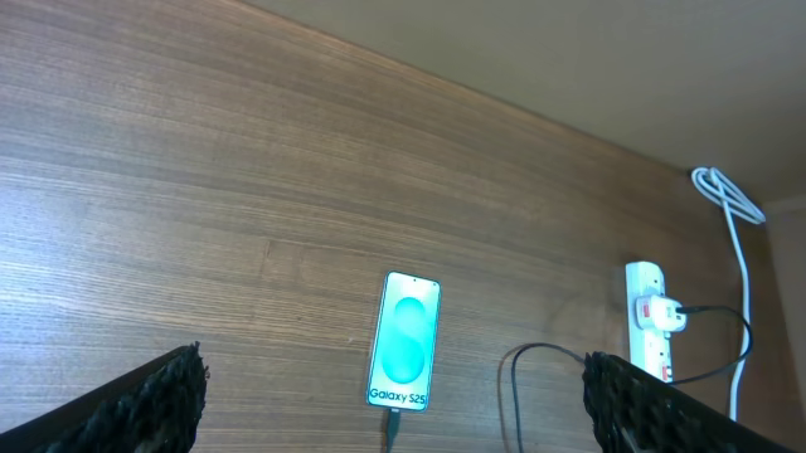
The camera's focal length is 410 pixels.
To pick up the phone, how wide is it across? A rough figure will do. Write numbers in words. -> seven centimetres
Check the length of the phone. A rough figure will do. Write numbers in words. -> fourteen centimetres
